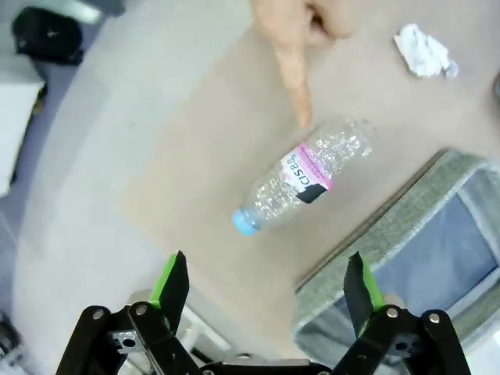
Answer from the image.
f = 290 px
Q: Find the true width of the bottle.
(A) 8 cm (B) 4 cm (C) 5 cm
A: C
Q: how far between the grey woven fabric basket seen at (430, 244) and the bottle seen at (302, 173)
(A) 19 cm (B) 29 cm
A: A
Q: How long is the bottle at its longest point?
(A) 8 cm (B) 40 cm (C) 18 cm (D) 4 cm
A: C
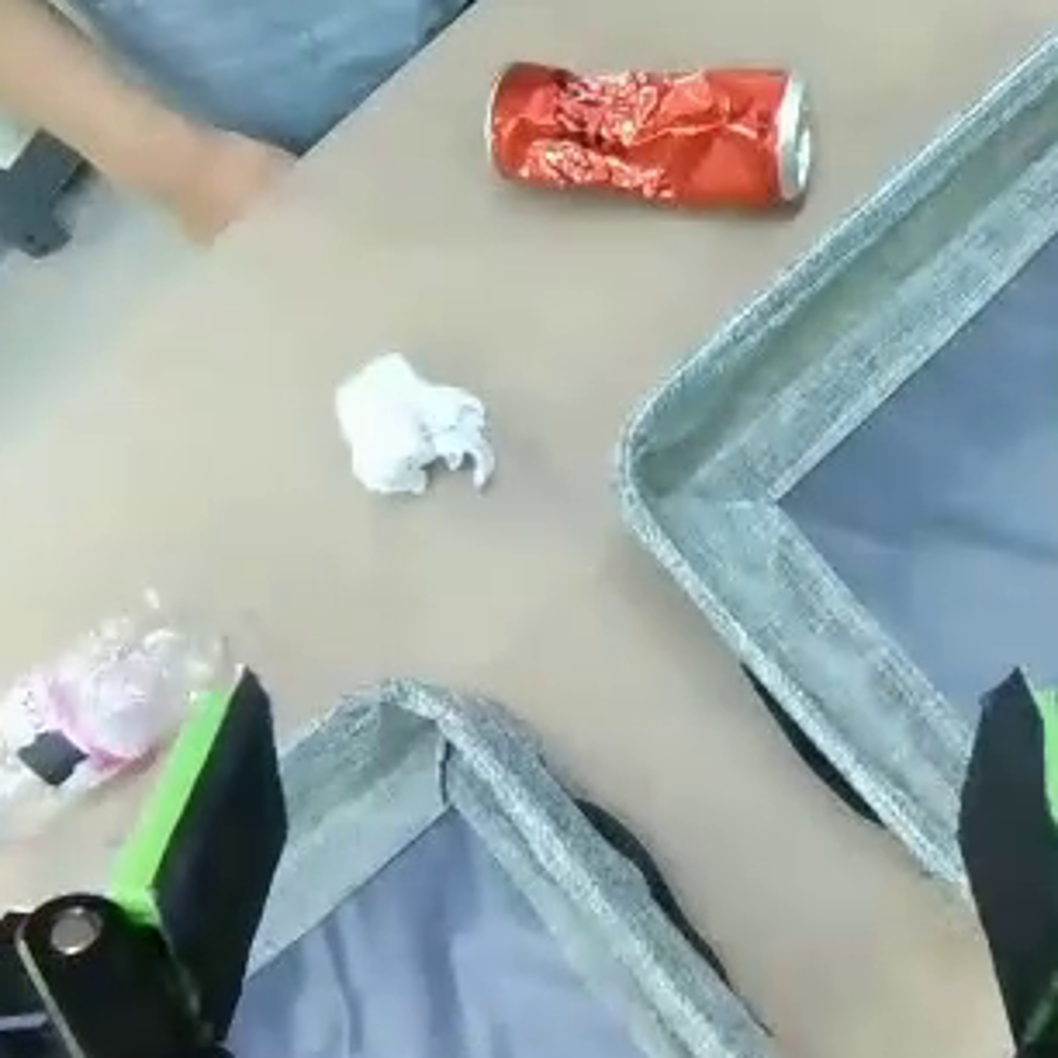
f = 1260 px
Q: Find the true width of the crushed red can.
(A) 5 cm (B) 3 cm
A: A
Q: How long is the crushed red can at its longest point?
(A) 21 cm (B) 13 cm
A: B
